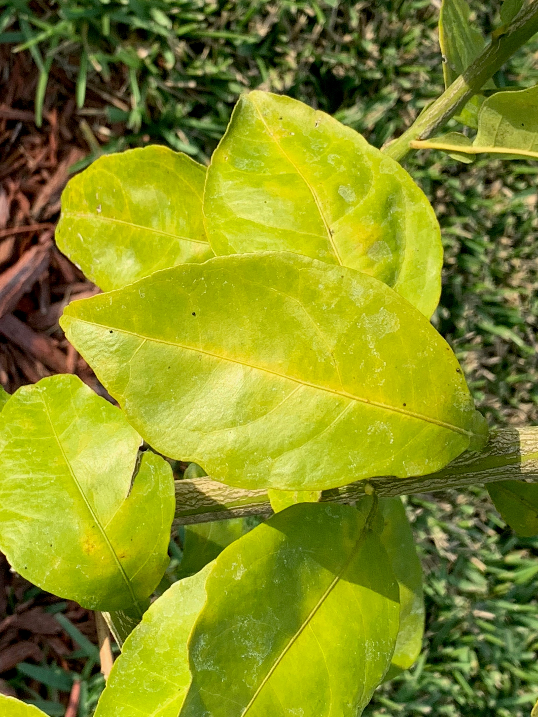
Input: Planning a pinch grasp: is the large leaf near (x=279, y=373) narrower than the 10 cm finger gap? (Y/N)
Output: Y
Input: length the leaf midrib near (x=288, y=378) please
Output: approximately 10.1 cm
Input: Need to know how long the large leaf near (x=279, y=373) is before moving on.
Output: approximately 10.0 cm
Input: Along the viewing direction, how far away is the leaf midrib near (x=288, y=378)?
Output: approximately 23.5 cm
Input: How far does the large leaf near (x=279, y=373) lie from the point of view of this shot?
Output: approximately 23.5 cm
